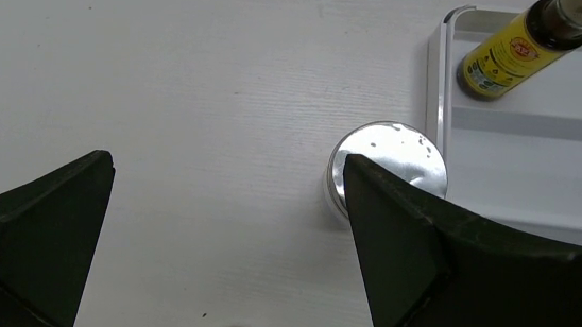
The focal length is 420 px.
Say whether the slim brown bottle seen at (551, 29) is less than 30 centimetres from the pincer tips.

yes

If the gripper were to line up with the tray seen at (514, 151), would it shift left or right?

right

How far in the gripper's pointing direction does the tray lie beyond the fingertips? A rough figure will do. Write numbers in words.

eleven centimetres

